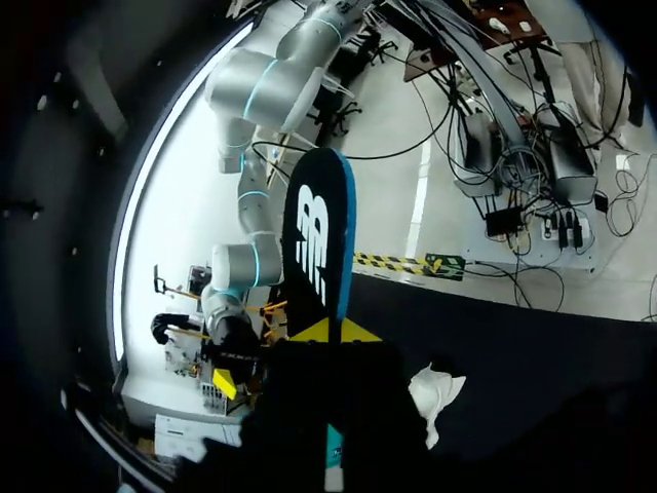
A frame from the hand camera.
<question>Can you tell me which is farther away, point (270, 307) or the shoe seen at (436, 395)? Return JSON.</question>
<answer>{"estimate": "point (270, 307)"}</answer>
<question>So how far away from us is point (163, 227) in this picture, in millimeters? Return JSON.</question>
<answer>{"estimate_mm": 2327}</answer>
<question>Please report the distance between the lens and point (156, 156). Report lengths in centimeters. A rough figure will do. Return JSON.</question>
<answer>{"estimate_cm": 214}</answer>
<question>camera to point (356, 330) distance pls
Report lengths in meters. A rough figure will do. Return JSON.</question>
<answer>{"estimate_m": 0.10}</answer>
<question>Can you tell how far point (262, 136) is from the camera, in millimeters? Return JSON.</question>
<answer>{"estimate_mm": 3004}</answer>
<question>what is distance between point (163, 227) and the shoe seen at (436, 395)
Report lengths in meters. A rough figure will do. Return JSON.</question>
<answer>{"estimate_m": 3.30}</answer>
